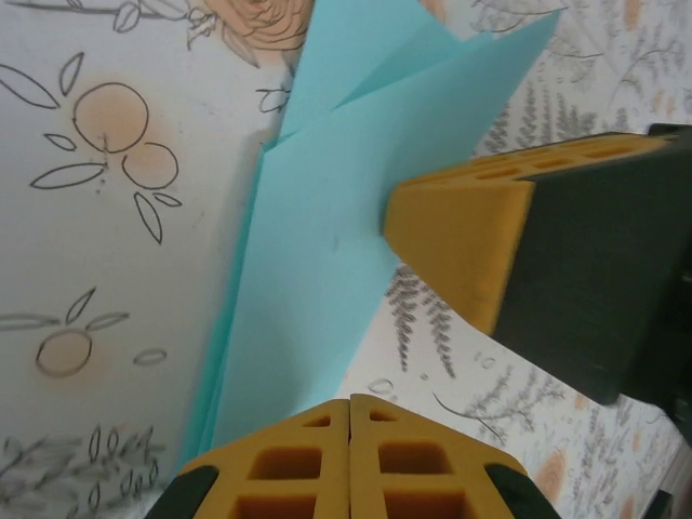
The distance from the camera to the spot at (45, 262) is 0.071 m.
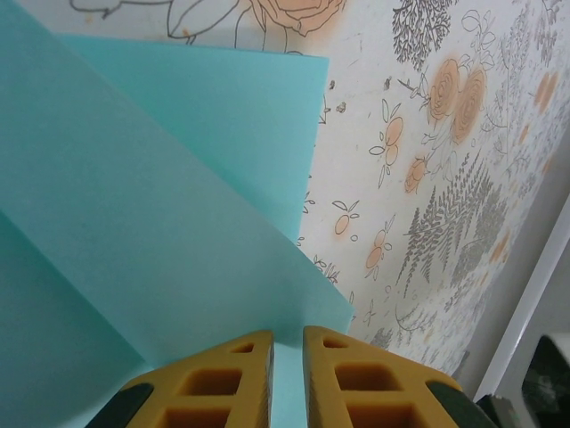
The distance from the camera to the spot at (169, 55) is 0.063 m.
